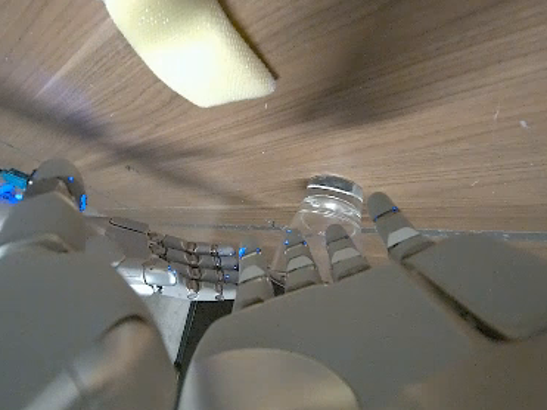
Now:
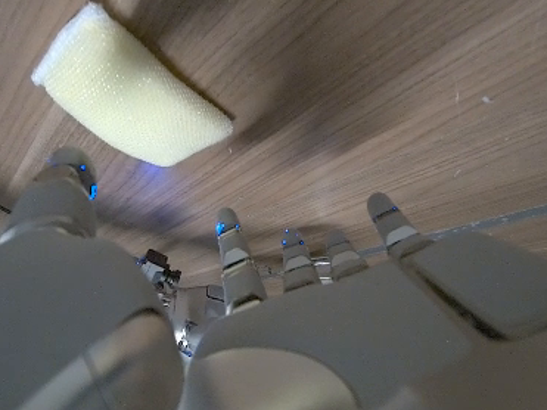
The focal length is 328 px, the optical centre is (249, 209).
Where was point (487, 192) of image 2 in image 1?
[497, 207]
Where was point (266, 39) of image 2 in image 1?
[329, 11]
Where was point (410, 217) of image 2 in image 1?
[416, 212]
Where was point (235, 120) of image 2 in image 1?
[278, 79]
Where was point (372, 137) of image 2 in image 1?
[404, 130]
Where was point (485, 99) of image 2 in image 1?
[523, 123]
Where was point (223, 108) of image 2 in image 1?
[270, 66]
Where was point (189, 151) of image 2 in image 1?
[228, 98]
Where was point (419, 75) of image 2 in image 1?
[467, 85]
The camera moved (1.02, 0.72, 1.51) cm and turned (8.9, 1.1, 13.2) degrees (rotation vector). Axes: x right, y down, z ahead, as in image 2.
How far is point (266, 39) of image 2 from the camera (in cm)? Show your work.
In image 1: (329, 11)
Lens distortion: small, but non-square pixels can throw off triangulation
Estimated depth ~ 17.4 cm
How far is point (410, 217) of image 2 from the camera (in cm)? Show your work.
In image 1: (416, 212)
Lens distortion: small
Without the rotation = (416, 212) rotated by (-8.9, -1.1, -13.2) degrees = (411, 225)
Disparity in y = 225 - 217 = 8 px, too small to triangulate
Estimated depth ~ 33.1 cm
